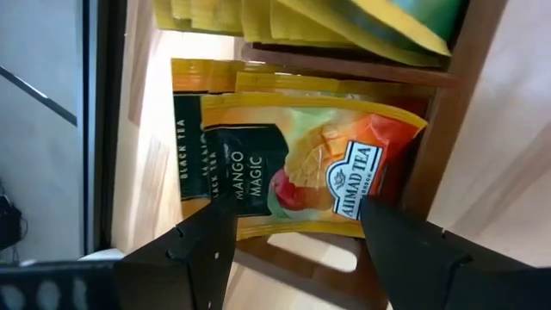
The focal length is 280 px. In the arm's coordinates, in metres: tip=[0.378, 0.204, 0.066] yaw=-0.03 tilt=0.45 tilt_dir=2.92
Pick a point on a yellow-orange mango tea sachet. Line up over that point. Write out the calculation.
Yellow-orange mango tea sachet: at (300, 168)
Where the gripper would land: (303, 206)
Offset right in the picture ~ 0.000 m
Offset up in the picture ~ 0.017 m
Picture right, in the arm's axes = (cos(yaw), sin(yaw)) = (cos(-0.03), sin(-0.03)) = (1.000, -0.030)
Picture up, in the arm's axes = (-sin(yaw), cos(yaw)) = (0.030, 1.000)
Move = offset right * picture right + offset up * picture up = 0.000 * (1.000, -0.030) + 0.017 * (0.030, 1.000) = (0.001, 0.017) m
Goal = tip + move = (0.378, 0.204) + (0.001, 0.017) = (0.379, 0.221) m
Distance to move = sqrt(0.001**2 + 0.017**2) = 0.017 m
Lined up already (within 0.02 m)? 0.017 < 0.02, so yes
